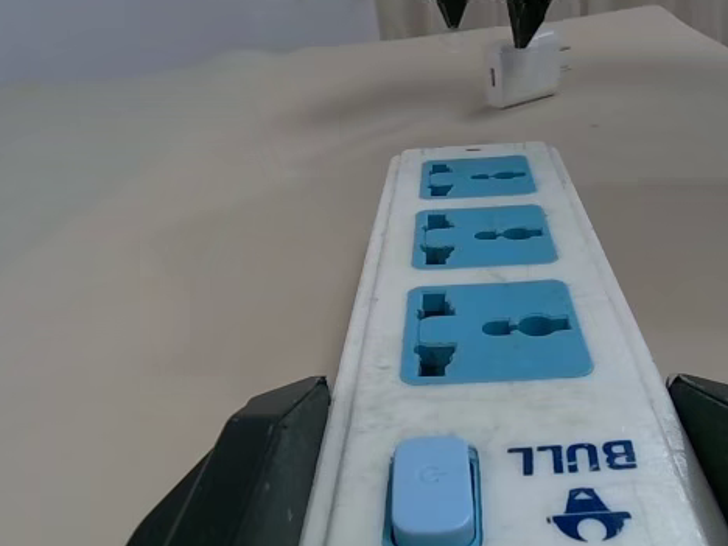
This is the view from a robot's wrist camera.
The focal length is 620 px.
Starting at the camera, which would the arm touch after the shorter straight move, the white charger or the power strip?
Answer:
the power strip
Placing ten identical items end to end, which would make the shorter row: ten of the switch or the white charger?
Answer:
the switch
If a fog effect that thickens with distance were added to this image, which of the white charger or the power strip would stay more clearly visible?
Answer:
the power strip
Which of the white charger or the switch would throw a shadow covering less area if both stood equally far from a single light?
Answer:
the switch
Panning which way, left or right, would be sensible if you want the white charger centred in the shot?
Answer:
right
